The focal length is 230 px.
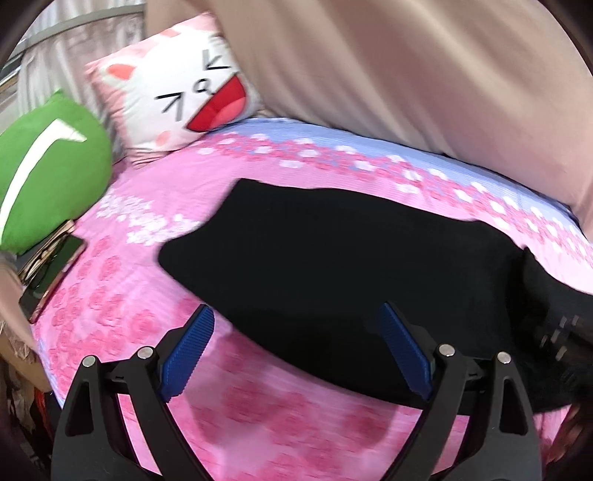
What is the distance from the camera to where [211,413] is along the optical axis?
0.114m

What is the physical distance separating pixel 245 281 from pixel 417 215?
0.669 ft

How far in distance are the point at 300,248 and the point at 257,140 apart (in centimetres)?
33.5

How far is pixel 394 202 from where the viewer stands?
25.8 cm

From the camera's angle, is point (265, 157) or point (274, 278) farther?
point (265, 157)

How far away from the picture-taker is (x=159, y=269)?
0.669 ft

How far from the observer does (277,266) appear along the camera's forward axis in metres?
0.201

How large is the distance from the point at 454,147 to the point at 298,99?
1.221 ft

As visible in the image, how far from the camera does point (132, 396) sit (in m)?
0.042

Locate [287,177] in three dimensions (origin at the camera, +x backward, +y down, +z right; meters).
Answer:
(-0.333, -0.094, -0.011)

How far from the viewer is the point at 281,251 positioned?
0.211 m

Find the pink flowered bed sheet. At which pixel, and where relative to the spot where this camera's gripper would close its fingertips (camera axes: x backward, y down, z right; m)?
(130, 296), offset (-0.046, 0.021, -0.163)

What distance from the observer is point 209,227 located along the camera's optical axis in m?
0.238

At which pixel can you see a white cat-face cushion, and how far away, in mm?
[178, 89], 359 mm

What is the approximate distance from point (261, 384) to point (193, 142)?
52.1 centimetres

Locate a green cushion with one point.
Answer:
[48,167]

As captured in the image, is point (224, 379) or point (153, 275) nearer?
point (224, 379)

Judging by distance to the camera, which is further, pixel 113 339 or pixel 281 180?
pixel 281 180

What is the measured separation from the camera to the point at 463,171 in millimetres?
377

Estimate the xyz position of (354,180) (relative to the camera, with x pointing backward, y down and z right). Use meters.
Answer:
(-0.331, -0.092, 0.090)

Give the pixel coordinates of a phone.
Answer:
[52,274]
